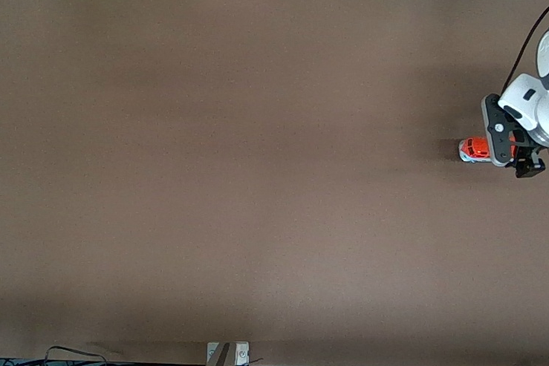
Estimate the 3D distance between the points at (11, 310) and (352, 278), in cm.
70.0
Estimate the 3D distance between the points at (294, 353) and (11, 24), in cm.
100.1
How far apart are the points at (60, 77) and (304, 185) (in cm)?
62.3
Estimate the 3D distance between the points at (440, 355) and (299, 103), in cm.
59.5
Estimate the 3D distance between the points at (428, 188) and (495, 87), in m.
0.310
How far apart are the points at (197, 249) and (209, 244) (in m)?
0.026
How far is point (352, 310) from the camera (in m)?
0.986
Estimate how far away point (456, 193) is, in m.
1.062
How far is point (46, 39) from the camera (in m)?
1.184
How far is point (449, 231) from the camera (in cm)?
103.6
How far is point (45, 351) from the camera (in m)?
0.959
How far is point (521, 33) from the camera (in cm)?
118.8
